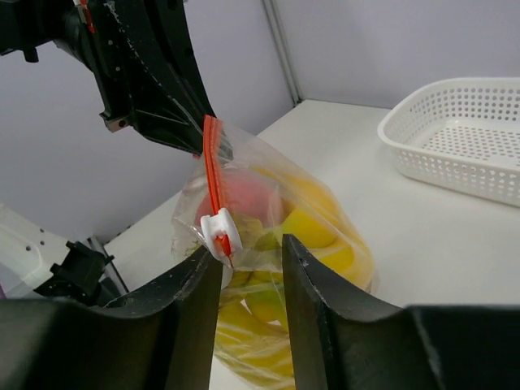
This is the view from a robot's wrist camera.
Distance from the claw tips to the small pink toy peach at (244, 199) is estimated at 2.8 cm.
